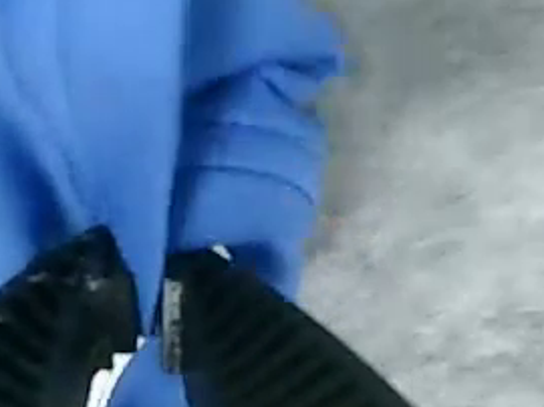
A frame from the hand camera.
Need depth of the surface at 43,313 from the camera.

11.1 centimeters.

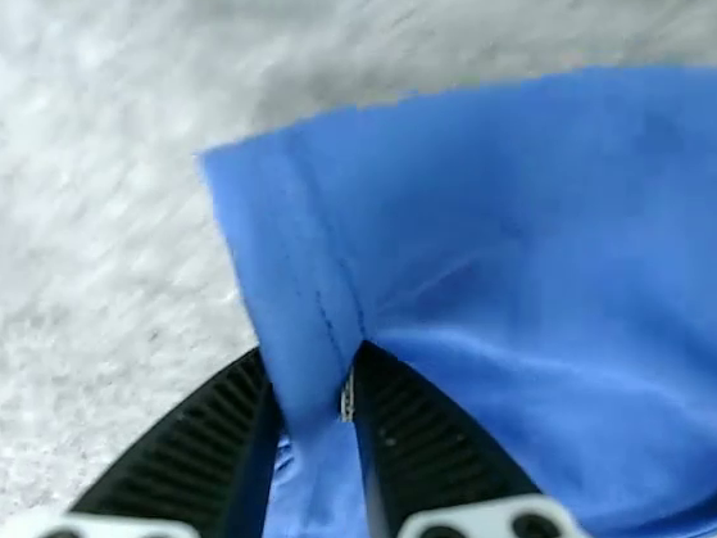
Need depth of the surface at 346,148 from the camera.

12.0 centimeters.

